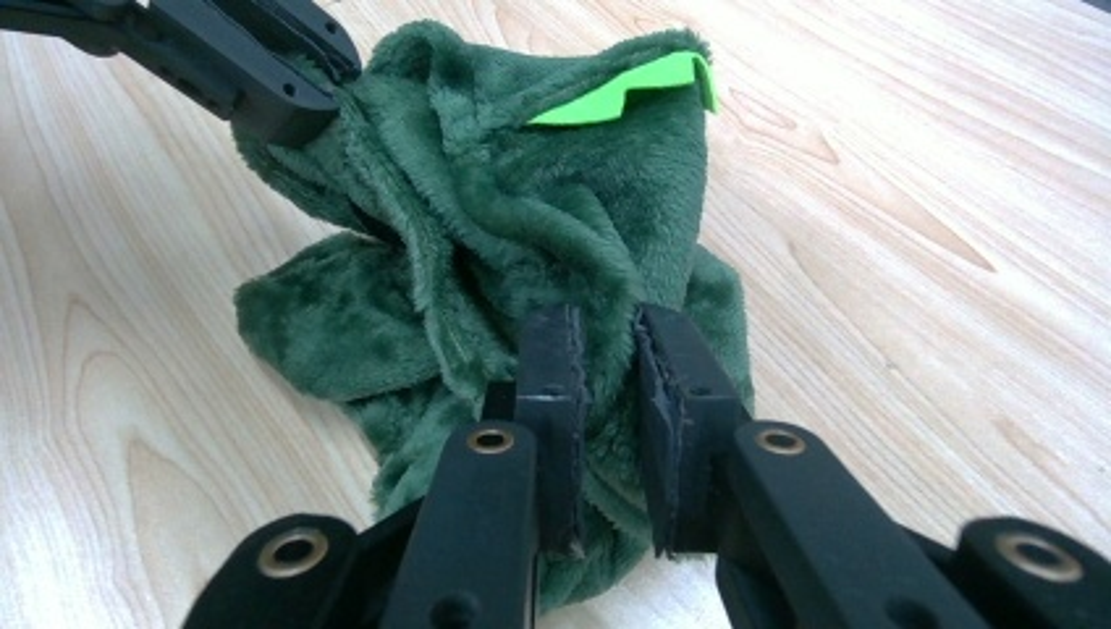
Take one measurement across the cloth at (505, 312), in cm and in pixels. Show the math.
Physical size ≈ 15.1 cm
Edges: (253, 349), (738, 279)
Apparent size = sqrt((738 - 253)^2 + (349 - 279)^2) = 490 px
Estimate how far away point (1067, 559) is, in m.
0.053
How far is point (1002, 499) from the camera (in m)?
0.173
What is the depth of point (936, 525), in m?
0.169
